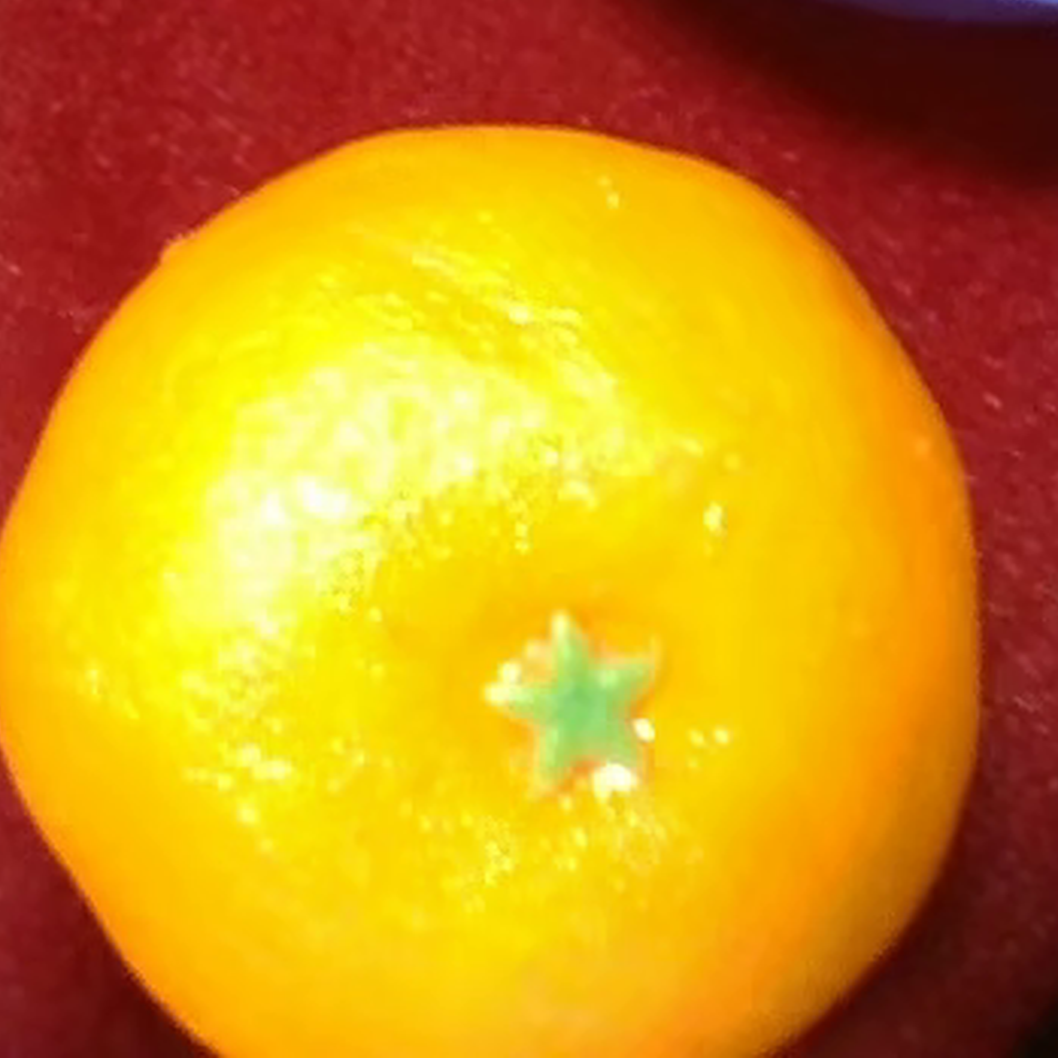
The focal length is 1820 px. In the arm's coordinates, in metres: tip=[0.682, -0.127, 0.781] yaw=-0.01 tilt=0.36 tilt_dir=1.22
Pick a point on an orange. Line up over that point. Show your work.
Orange: pixel (486, 647)
Spot straight below the gripper: (575, 810)
Offset right in the picture ≈ -0.006 m
Offset up in the picture ≈ 0.011 m
Picture right, in the arm's axes = (cos(yaw), sin(yaw)) = (cos(-0.01), sin(-0.01)) = (1.000, -0.010)
Picture up, in the arm's axes = (-sin(yaw), cos(yaw)) = (0.010, 1.000)
Move = offset right × picture right + offset up × picture up = -0.006 × (1.000, -0.010) + 0.011 × (0.010, 1.000) = (-0.006, 0.011) m
Goal = tip + move = (0.682, -0.127) + (-0.006, 0.011) = (0.676, -0.116) m
Length of the move = √((-0.006)² + 0.011²) = 0.013 m
Lined up before moving (within 0.02 m)? 0.013 < 0.02, so yes
